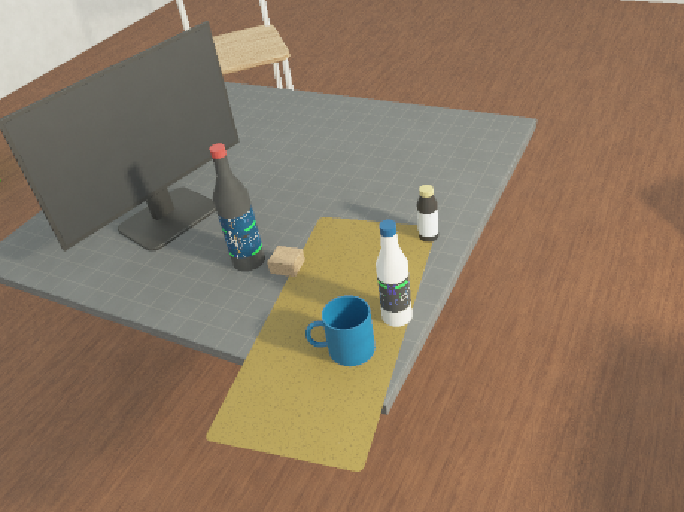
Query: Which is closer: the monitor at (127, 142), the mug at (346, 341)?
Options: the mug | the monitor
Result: the mug
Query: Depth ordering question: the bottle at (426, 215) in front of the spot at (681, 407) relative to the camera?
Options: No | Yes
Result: Yes
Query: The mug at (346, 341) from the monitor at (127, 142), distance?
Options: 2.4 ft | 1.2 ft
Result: 2.4 ft
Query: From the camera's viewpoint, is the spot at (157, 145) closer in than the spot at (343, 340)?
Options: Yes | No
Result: No
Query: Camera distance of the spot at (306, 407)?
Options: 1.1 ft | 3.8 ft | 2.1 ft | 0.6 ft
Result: 3.8 ft
